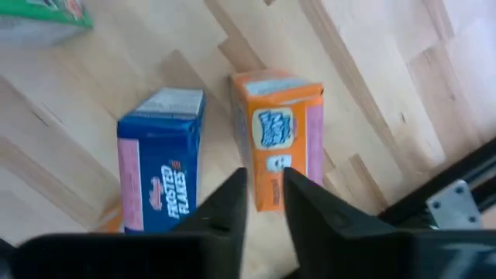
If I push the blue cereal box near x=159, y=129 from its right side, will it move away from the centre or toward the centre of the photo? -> away from the centre
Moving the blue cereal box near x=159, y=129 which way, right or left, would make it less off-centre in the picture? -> right
